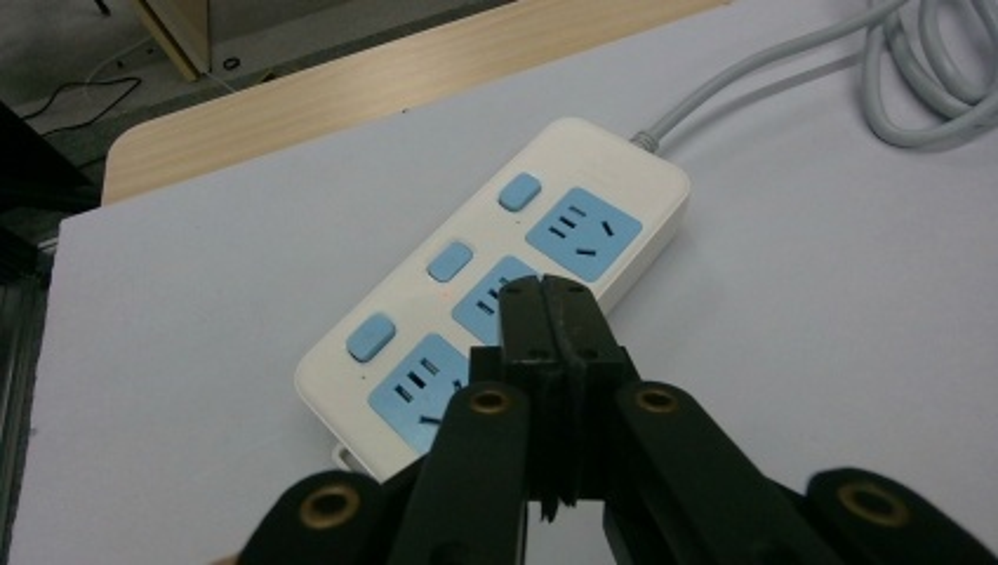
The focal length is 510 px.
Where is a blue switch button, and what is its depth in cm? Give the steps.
Location: (373, 335)
Edge pixels: (353, 355), (389, 318)
Size in pixels = √((389 − 353)² + (355 − 318)²) = 52 px
Real size ≈ 1.8 cm
Depth = focal length × real size ÷ size in pixels = 510 × 1.8 ÷ 52 = 17.7 cm
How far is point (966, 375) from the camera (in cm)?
18.7
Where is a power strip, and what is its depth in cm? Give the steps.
Location: (573, 215)
Edge pixels: (340, 441), (645, 154)
Size in pixels = √((645 − 340)² + (441 − 154)²) = 419 px
Real size ≈ 16.3 cm
Depth = focal length × real size ÷ size in pixels = 510 × 16.3 ÷ 419 = 19.8 cm
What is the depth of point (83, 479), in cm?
20.4
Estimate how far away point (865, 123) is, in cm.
24.9
